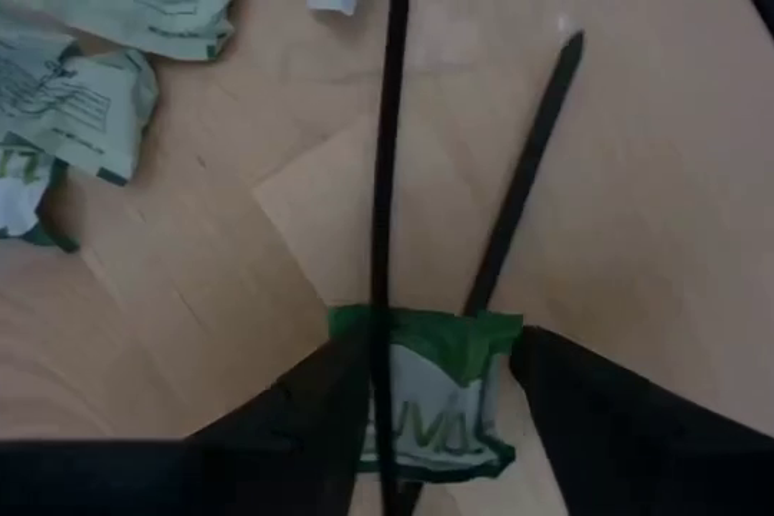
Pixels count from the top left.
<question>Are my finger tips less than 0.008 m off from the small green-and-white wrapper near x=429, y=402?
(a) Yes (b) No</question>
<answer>b</answer>
